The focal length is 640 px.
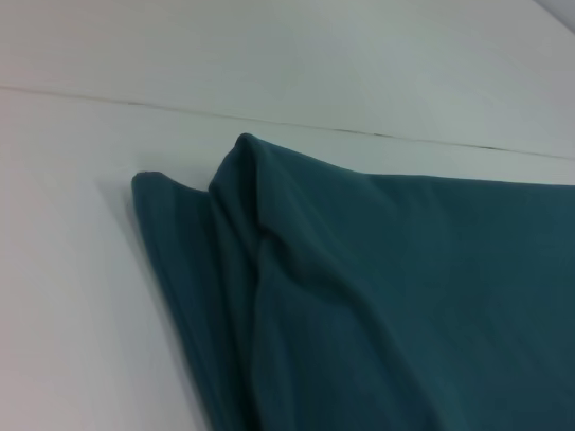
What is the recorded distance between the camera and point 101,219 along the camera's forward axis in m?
0.275

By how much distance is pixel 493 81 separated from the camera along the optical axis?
2.115 feet

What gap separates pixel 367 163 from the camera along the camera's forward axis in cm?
41.1

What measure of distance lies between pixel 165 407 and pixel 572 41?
2.904ft

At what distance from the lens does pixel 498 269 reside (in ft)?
1.216

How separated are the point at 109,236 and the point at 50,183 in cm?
3.7

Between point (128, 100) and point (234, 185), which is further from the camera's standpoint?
point (128, 100)

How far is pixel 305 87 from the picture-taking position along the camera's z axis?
17.99 inches

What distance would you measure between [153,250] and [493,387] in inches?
6.49

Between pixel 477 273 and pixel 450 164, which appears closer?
pixel 477 273

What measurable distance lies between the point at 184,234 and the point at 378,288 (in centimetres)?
9.6

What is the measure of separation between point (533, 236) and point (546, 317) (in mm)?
74

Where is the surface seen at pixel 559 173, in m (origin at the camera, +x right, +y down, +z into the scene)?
(0.221, -0.034, 0.535)

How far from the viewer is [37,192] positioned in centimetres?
27.2

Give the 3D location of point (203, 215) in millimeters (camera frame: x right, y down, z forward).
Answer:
(-38, 0, 291)

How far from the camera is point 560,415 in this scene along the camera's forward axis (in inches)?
11.85

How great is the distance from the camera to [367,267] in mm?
316

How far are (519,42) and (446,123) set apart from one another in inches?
13.73

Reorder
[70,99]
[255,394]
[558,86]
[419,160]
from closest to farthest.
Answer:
[255,394] → [70,99] → [419,160] → [558,86]

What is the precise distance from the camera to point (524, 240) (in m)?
0.408

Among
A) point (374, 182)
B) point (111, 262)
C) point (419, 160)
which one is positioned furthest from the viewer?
point (419, 160)

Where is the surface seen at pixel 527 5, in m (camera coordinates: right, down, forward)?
(0.354, -0.309, 0.974)
